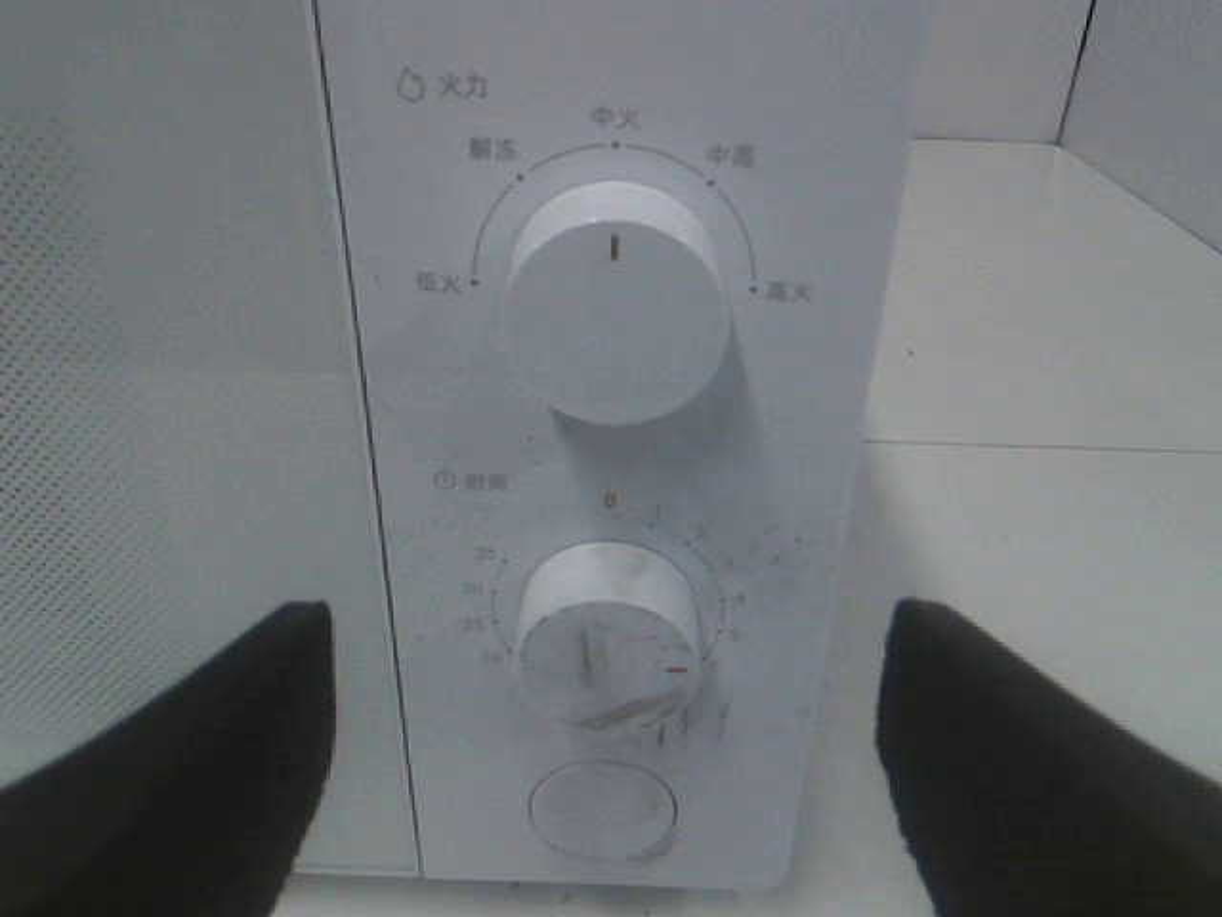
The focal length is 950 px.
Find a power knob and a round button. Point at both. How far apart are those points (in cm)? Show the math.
Power knob: at (615, 302), depth ≈ 14.9 cm
Round button: at (602, 809), depth ≈ 23.3 cm
Difference in the image plane ≈ 11.3 cm
Depth difference = 23.3 - 14.9 = 8.4 cm
Straight-line distance = √(difference in the image plane² + depth difference²) = √(11.3² + 8.4²) = 14.1 cm
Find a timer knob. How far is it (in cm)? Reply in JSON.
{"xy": [606, 635], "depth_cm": 18.3}
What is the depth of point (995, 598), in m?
0.377
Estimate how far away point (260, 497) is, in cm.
19.1
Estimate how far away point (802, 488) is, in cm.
18.5
